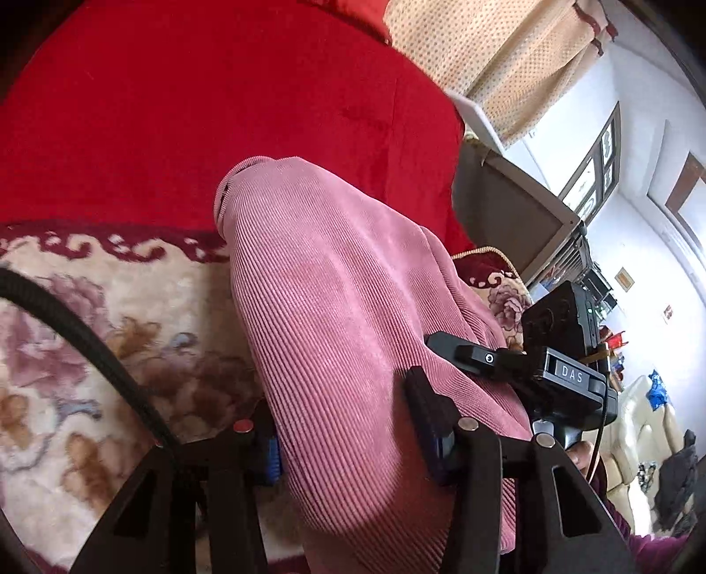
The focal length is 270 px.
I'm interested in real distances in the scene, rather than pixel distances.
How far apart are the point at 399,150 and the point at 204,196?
408mm

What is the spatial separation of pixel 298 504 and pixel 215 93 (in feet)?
1.617

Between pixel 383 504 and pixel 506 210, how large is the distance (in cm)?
101.0

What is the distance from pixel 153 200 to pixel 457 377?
414 mm

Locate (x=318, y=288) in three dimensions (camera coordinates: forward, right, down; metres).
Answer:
(0.125, -0.015, -0.007)

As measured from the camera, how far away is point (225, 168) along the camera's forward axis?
1.116 ft

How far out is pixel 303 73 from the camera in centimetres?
34.9

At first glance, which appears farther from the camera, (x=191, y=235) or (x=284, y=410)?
(x=191, y=235)

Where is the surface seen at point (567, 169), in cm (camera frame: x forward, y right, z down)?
(161.9, 191.9, -119.9)

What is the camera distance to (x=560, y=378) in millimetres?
111

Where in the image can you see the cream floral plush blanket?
(55,353)

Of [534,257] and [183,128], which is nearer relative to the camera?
[183,128]

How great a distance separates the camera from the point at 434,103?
0.545 metres

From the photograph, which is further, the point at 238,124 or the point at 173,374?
the point at 238,124

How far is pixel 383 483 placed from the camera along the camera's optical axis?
77mm

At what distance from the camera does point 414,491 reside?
76 millimetres

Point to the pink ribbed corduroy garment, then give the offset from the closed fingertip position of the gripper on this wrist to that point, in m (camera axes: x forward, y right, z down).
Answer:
[335, 309], offset (-0.009, -0.007, -0.032)

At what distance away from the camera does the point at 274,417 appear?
0.088 m

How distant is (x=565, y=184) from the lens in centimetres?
179.6
